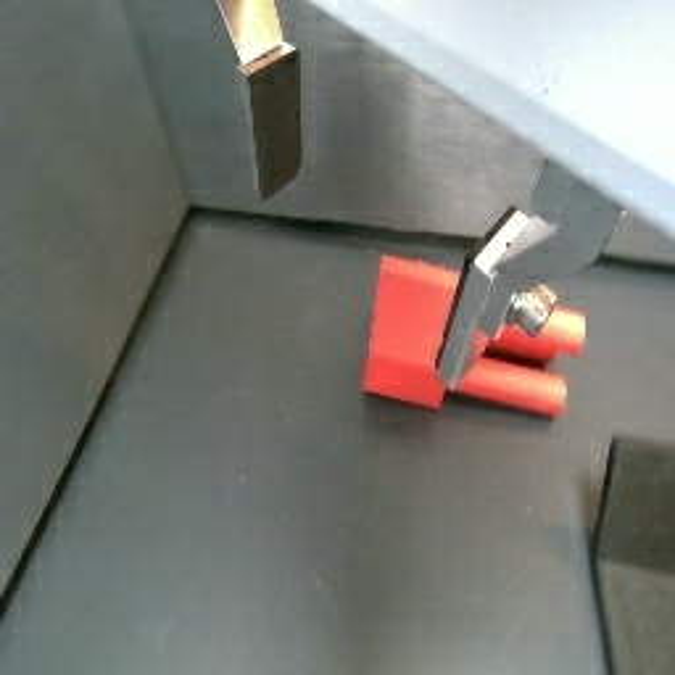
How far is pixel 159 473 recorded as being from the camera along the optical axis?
0.682 feet

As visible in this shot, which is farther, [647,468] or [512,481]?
[512,481]

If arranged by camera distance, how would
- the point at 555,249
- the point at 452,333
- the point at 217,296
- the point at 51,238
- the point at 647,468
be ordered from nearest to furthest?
the point at 555,249 < the point at 452,333 < the point at 647,468 < the point at 51,238 < the point at 217,296

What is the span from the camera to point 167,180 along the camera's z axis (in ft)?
0.947

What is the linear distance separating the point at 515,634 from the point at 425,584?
0.124 ft

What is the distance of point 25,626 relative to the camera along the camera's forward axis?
0.576 feet

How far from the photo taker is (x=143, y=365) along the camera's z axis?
24.1 cm

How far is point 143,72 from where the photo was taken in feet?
0.959

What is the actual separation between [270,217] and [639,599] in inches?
10.31

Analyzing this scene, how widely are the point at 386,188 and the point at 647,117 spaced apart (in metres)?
0.225

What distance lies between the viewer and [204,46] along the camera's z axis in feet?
0.947

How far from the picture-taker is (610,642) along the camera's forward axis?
0.527ft

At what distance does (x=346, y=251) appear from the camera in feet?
0.926

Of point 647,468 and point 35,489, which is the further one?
point 35,489

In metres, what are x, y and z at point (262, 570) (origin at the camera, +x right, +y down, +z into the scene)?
(-0.030, 0.077, 0.184)

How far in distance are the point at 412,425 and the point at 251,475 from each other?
85mm

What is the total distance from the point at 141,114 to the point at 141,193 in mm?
47

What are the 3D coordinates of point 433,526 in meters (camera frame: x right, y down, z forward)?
(0.048, 0.065, 0.191)

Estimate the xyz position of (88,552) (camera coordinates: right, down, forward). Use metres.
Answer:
(-0.112, 0.074, 0.190)

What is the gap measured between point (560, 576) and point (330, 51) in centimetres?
26.2

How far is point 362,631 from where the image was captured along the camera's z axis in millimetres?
171

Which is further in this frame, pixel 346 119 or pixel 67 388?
pixel 346 119

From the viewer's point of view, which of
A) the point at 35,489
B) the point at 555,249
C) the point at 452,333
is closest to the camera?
the point at 555,249
